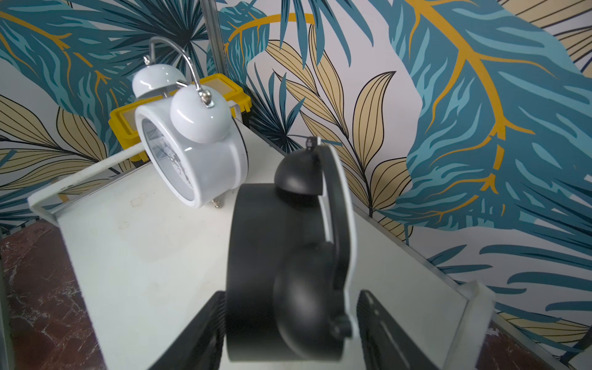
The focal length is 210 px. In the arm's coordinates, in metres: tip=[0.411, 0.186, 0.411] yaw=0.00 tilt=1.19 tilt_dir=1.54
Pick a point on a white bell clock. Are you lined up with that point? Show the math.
White bell clock: at (188, 130)
Going straight down, the gripper lands at: (284, 326)
Error right in the image ≈ -0.065 m
Error up in the image ≈ 0.079 m
Image right, in the arm's axes = (cos(yaw), sin(yaw)) = (cos(0.00), sin(0.00)) = (1.000, 0.000)
Image up, in the arm's axes = (-sin(yaw), cos(yaw)) = (0.000, 1.000)
Move = error right · image right + error up · image up = -0.065 · (1.000, 0.000) + 0.079 · (0.000, 1.000) = (-0.065, 0.079) m
New position = tip + move = (0.411, 0.186) + (-0.065, 0.079) = (0.346, 0.265) m
Length of the move = √((-0.065)² + 0.079²) = 0.102 m
Lined up (within 0.02 m)? 0.102 ≥ 0.02, so no
